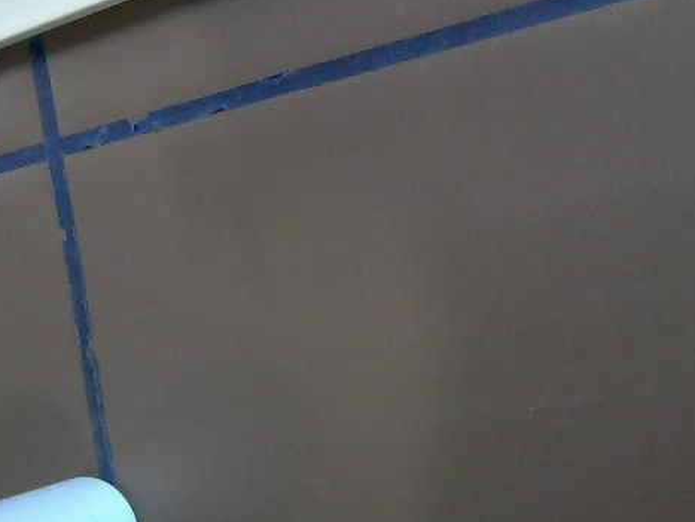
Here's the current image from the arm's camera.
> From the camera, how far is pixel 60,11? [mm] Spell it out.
Three hundred forty-six millimetres.
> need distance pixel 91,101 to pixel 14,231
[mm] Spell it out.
Eighty-three millimetres.
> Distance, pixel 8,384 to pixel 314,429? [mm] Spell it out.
One hundred seventy-seven millimetres.
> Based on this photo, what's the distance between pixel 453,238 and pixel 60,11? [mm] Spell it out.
Two hundred twenty-nine millimetres.
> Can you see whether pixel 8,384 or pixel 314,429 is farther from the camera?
Pixel 8,384.
